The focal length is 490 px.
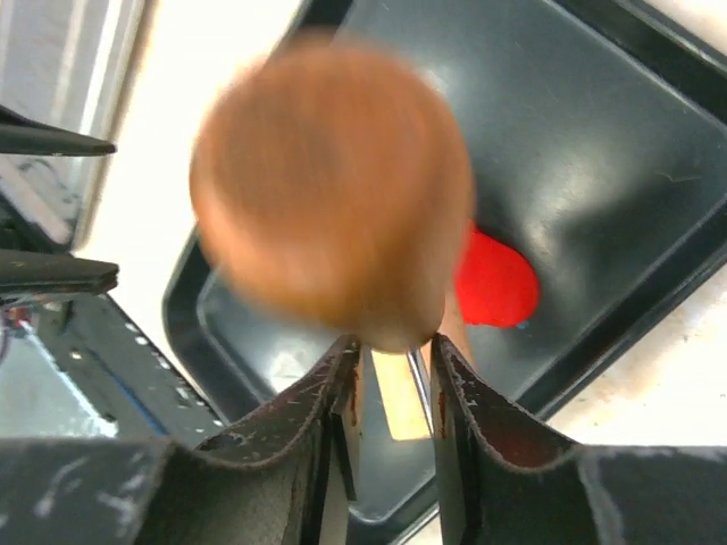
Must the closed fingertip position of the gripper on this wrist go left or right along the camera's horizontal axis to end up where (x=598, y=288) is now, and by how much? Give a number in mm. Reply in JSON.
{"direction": "right", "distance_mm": 102}

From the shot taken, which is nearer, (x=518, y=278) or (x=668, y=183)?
(x=668, y=183)

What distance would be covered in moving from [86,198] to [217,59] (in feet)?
0.63

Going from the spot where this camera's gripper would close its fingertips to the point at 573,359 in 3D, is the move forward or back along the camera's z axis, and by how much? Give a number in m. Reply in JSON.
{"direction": "forward", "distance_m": 0.083}

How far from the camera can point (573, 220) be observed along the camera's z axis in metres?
0.23

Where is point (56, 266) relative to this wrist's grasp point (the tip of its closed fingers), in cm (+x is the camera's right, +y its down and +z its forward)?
(-10.6, -2.3, 1.4)

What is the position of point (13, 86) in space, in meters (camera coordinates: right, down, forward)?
(-0.333, -0.178, 0.499)

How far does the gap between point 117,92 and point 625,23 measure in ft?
1.21

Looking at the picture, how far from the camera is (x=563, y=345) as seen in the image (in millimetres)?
238

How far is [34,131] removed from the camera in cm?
14.4

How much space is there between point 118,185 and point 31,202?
14.1 centimetres

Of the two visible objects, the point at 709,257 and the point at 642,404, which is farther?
the point at 642,404

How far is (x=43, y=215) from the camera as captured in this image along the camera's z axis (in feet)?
1.62

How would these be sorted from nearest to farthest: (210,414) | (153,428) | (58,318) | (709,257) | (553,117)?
(709,257)
(553,117)
(210,414)
(153,428)
(58,318)

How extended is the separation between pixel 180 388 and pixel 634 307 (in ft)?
1.17

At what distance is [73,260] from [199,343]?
232 mm

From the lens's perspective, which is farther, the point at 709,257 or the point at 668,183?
the point at 668,183

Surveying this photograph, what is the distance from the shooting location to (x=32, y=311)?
0.54 meters

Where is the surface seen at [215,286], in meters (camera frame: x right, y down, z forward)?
(-0.110, 0.011, 0.381)

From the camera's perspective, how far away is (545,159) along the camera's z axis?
231mm

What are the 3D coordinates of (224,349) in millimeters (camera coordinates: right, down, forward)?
(-106, 59, 388)

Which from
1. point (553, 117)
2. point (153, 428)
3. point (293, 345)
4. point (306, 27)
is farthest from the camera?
point (153, 428)

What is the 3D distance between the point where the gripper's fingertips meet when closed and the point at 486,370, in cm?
13.4

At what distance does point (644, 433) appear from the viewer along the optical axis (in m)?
0.22

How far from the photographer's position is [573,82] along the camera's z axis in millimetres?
219

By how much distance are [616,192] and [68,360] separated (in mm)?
518

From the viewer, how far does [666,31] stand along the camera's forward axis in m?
0.18
